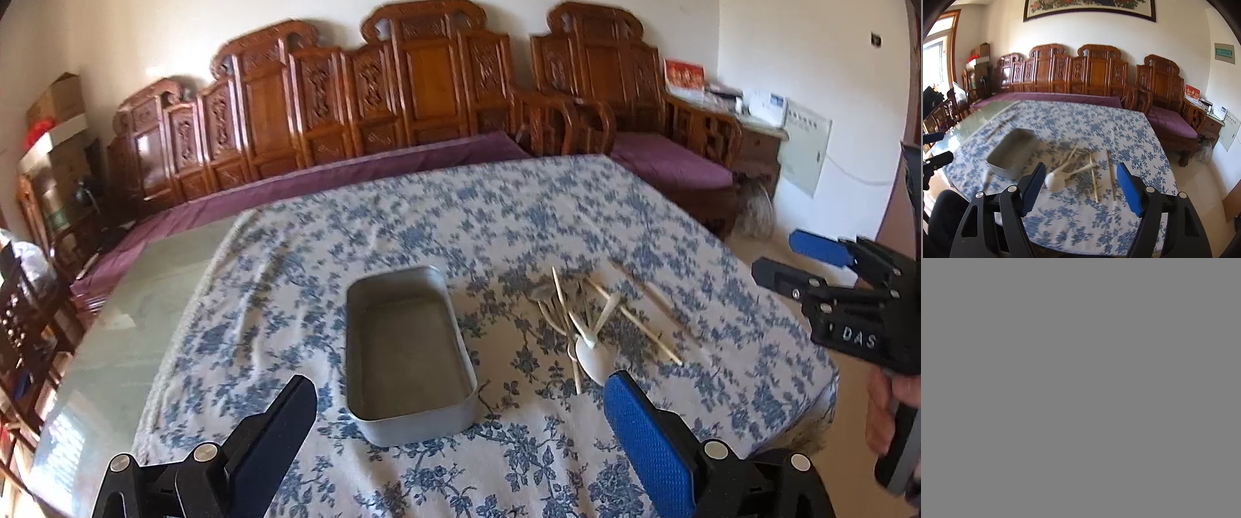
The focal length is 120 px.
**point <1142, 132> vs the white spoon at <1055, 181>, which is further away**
point <1142, 132>

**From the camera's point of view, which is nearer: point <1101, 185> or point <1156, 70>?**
point <1101, 185>

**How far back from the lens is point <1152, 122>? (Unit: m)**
0.876

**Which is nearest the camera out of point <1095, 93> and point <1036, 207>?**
point <1036, 207>

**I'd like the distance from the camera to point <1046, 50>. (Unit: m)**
1.295

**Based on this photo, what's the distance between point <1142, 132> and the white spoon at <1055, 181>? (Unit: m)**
0.489

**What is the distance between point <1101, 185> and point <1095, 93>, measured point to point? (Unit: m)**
1.245

